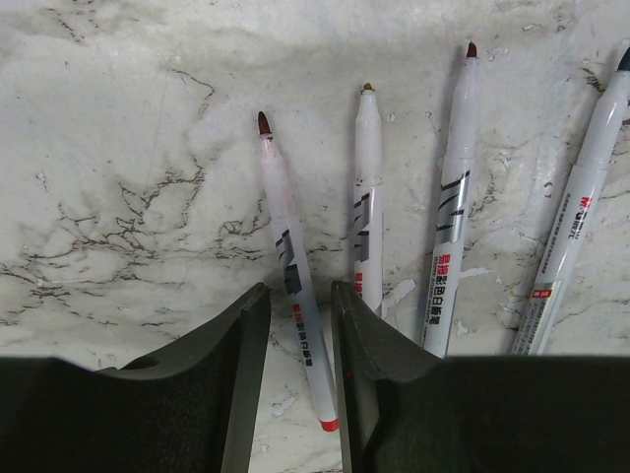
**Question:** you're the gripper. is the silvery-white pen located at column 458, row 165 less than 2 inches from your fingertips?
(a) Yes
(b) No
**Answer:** b

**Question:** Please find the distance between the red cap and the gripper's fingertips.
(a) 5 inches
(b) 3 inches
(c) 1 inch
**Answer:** b

